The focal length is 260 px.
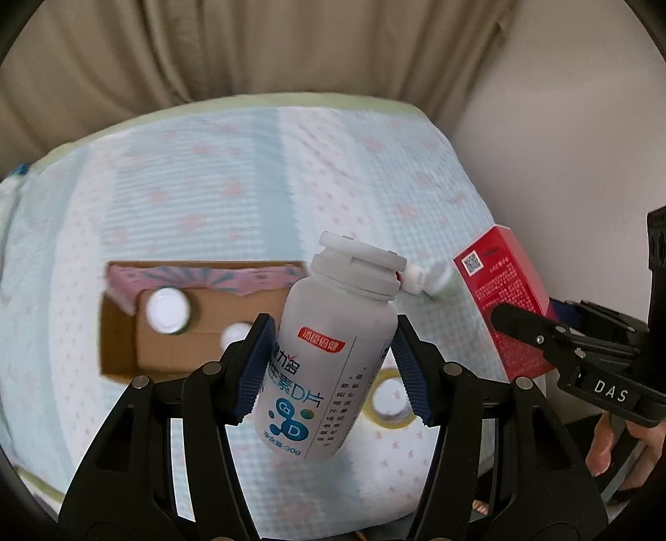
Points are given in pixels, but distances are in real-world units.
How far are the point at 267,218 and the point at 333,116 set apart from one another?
36.3cm

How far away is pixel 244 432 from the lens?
0.31 m

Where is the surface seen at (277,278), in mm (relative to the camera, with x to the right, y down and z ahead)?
(-81, 25, 370)

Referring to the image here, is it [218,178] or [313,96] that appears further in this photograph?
[313,96]

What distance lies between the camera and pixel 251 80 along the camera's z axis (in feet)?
1.88

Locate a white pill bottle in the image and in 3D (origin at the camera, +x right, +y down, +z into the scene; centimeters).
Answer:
[333, 354], at (0.0, 3.3, 8.8)

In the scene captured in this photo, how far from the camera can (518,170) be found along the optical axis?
1.892 ft

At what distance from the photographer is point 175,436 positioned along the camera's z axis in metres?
0.28

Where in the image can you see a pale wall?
(583, 125)

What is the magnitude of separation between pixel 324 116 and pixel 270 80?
0.649 feet

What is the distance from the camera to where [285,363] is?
0.09 metres

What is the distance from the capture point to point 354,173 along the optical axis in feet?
1.87

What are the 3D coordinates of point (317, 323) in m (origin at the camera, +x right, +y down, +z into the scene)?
(-0.005, 0.022, 0.089)

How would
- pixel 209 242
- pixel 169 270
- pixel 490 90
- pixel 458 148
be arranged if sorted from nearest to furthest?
pixel 169 270 → pixel 209 242 → pixel 490 90 → pixel 458 148

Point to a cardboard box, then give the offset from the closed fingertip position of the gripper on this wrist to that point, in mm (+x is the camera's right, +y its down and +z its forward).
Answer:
(173,352), offset (-255, 113, 205)

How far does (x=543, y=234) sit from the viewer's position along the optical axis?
524 mm

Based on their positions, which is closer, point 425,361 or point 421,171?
point 425,361

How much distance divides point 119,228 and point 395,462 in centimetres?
68.7

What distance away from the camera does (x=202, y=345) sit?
35.4 cm

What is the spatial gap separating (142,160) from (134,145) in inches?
3.09

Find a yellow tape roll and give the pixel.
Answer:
(389, 402)
